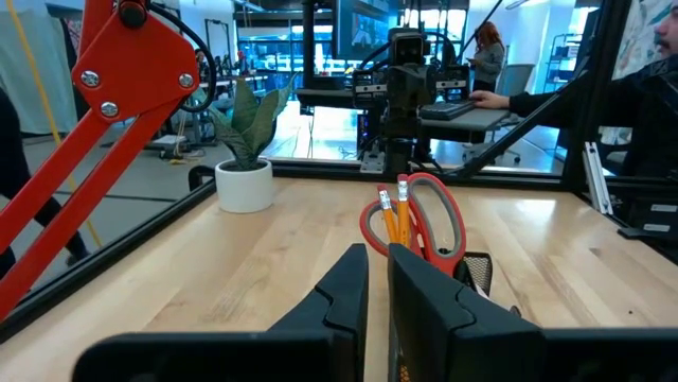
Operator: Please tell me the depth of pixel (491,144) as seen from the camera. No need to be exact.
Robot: 75 centimetres.
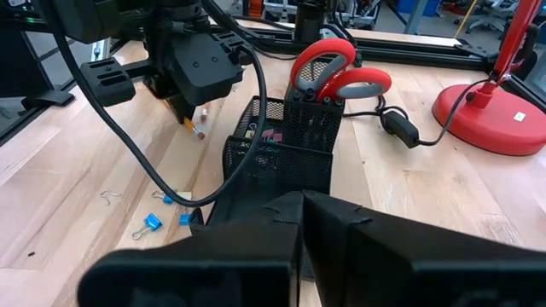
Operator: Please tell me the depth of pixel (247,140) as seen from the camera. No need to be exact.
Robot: 27 centimetres.
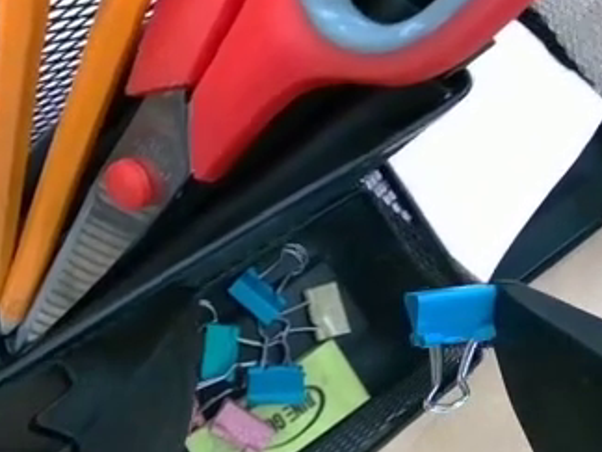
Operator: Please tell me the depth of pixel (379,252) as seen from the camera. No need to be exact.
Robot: 19 centimetres.
